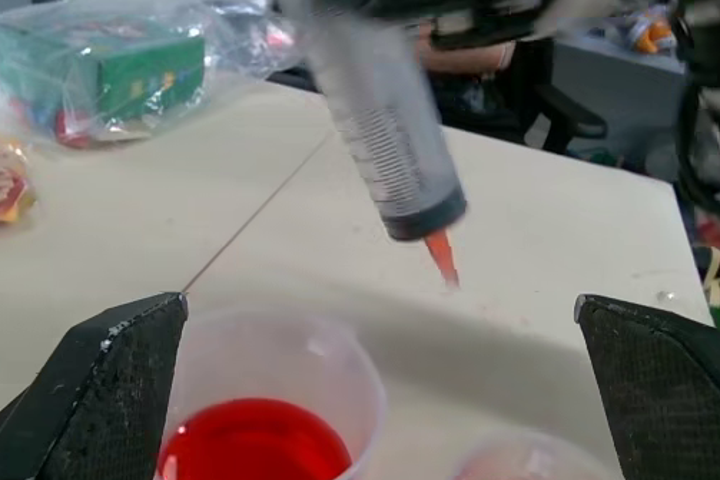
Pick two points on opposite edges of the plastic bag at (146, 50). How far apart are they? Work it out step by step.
True span ~ 30.6 cm
Edge pixels: (5, 97), (269, 11)
Span in pixels = sqrt((269 - 5)**2 + (97 - 11)**2) = 278 px
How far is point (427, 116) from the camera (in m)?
0.222
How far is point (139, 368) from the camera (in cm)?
7.8
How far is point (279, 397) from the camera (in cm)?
25.6
